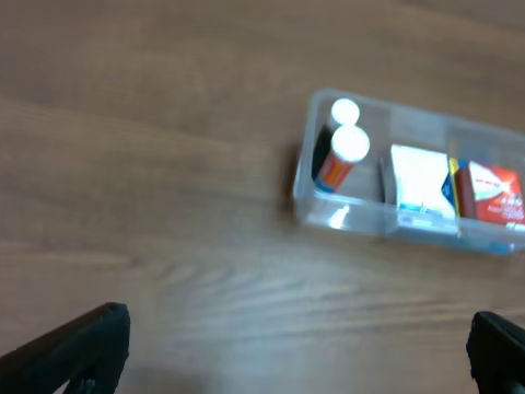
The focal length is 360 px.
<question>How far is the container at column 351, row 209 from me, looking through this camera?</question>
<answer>roughly 364 millimetres</answer>
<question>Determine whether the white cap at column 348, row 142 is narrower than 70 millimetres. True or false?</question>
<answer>true</answer>
